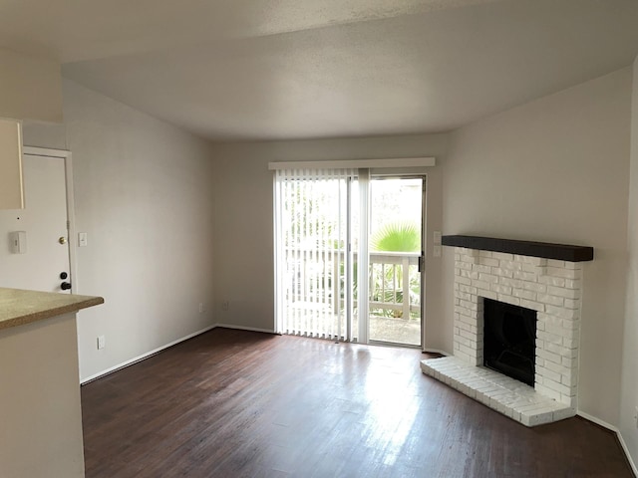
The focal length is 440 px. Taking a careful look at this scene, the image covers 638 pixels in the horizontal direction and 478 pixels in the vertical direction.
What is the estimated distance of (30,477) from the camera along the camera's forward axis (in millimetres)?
1796

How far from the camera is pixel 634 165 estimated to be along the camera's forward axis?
108 inches

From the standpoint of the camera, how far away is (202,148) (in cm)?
536

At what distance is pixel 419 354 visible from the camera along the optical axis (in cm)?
464

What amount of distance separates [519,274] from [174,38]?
2.99 metres

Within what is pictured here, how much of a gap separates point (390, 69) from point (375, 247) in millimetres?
2760

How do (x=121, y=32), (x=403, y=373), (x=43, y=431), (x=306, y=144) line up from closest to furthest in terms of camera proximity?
(x=43, y=431) < (x=121, y=32) < (x=403, y=373) < (x=306, y=144)

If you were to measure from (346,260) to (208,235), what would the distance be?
5.95 feet

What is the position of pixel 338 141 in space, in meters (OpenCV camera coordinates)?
(0.22, -1.09, 4.96)

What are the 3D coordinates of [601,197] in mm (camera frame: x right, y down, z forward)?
(1924, -282, 3014)

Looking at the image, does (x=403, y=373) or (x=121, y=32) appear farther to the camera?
(x=403, y=373)

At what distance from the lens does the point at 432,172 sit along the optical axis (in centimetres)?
460

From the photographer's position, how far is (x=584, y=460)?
8.75 feet

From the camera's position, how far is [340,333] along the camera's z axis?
5.07m

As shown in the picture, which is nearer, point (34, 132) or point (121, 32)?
point (121, 32)

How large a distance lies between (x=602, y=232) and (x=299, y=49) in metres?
2.36

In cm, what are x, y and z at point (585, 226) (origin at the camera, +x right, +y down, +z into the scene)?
(188, -9, 313)

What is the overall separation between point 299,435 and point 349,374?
1.16 meters

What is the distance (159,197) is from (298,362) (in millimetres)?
2244

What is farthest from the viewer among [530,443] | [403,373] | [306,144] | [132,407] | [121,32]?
[306,144]

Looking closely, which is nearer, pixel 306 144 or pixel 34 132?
pixel 34 132

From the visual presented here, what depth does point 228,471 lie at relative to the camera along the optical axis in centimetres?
255

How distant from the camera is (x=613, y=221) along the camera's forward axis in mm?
2953
